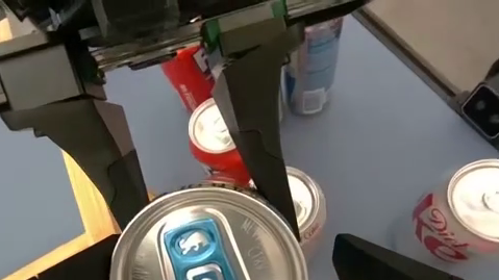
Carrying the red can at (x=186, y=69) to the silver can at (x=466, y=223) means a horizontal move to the right in the frame.
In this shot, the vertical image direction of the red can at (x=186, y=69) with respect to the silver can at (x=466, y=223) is up.
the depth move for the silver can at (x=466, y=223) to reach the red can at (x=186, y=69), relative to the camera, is farther
